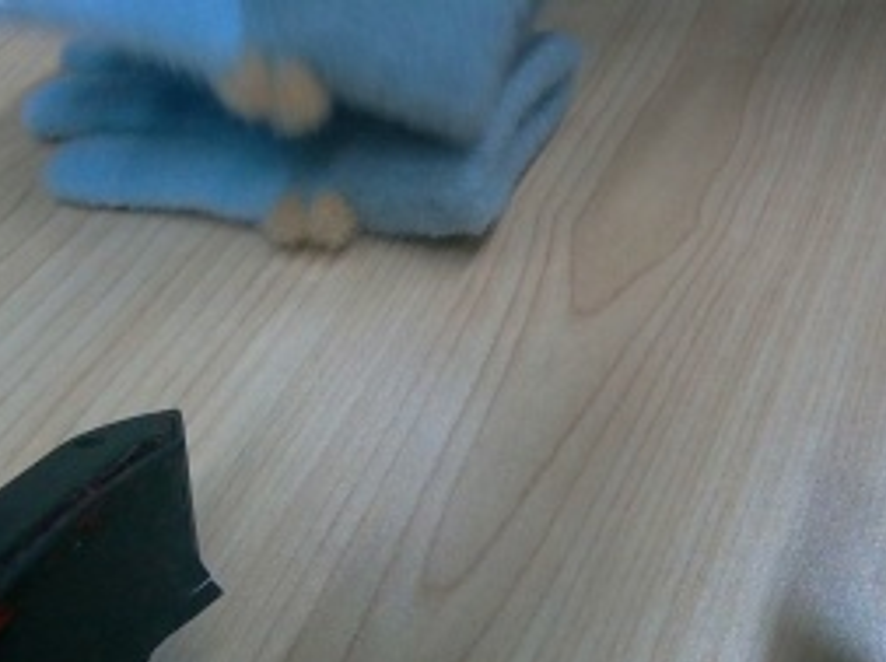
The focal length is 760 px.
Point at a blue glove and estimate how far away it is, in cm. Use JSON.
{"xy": [159, 152], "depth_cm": 16.4}
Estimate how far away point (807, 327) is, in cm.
13.7
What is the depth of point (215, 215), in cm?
16.3
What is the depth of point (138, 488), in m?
0.074
